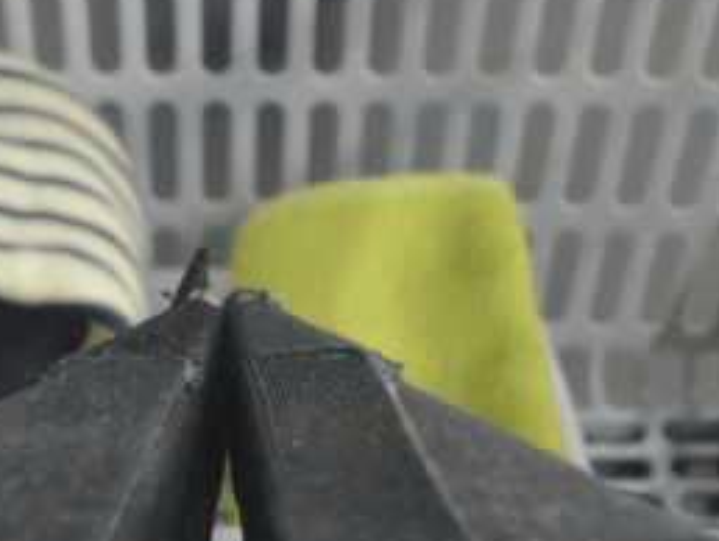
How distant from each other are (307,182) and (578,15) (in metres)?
0.092

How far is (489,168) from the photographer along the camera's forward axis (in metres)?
0.522

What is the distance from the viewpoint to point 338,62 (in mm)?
498

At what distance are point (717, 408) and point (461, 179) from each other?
6.21 inches

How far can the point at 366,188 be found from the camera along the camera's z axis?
44.9 centimetres

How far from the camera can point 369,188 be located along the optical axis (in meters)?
0.448

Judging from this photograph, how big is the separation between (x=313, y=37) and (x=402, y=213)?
0.070 meters

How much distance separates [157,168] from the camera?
520 mm

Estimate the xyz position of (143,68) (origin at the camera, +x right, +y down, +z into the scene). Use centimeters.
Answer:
(-5.9, -5.6, 48.5)

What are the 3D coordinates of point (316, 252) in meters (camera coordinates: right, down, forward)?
(-0.011, -0.005, 0.441)

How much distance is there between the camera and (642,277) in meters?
0.543

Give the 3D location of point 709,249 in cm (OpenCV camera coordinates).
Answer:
(10.6, -0.6, 54.3)

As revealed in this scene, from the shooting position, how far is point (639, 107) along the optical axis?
50.9cm

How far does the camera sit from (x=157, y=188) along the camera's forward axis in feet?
1.711

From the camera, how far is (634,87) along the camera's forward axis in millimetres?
502
